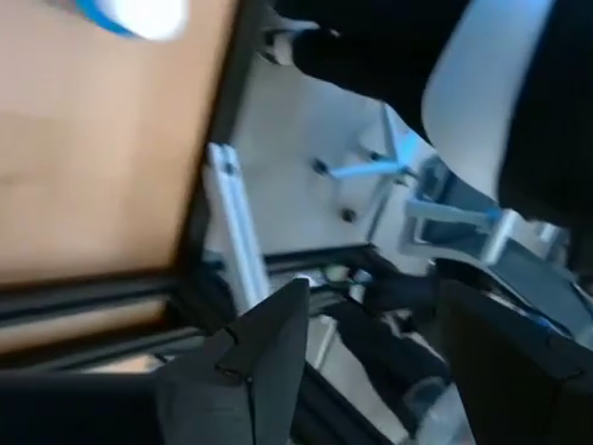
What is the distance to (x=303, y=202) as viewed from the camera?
171.1 centimetres

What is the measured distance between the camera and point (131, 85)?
0.263 m

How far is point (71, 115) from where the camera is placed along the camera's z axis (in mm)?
249

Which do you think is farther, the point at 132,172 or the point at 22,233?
the point at 132,172

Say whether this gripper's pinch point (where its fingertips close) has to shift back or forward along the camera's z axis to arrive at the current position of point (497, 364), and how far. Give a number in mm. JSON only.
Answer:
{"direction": "back", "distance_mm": 37}

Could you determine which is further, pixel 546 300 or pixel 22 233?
pixel 546 300

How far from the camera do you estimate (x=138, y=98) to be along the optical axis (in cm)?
27.0

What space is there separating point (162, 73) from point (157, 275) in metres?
0.155

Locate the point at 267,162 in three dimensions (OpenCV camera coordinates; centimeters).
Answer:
(-10.1, -21.8, 148.2)

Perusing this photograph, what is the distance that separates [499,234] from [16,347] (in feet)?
3.891

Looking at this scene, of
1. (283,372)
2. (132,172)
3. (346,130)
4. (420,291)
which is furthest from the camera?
(346,130)

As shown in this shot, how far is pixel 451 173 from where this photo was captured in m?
1.342

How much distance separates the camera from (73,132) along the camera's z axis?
25.4cm

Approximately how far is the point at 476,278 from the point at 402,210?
3.139 feet

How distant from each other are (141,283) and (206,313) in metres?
0.056

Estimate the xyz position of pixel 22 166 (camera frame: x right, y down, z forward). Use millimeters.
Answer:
(-157, -32, 245)

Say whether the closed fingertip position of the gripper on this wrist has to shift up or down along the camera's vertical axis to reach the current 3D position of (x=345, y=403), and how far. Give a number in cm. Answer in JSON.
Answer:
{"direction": "down", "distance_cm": 9.6}

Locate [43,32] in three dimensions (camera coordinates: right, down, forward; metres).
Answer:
(-0.132, -0.100, 0.223)

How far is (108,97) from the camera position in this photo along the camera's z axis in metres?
0.257

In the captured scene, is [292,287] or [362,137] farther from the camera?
[362,137]

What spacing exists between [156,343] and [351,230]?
1.751 meters

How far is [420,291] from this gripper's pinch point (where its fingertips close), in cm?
37.4

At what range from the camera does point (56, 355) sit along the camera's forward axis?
294 mm

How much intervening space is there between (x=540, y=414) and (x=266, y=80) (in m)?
1.363

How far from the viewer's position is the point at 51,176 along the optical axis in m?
0.257

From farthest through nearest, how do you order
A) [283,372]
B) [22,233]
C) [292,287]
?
[22,233], [292,287], [283,372]

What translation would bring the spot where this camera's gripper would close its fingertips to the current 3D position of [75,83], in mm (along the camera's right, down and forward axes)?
(-147, -100, 135)
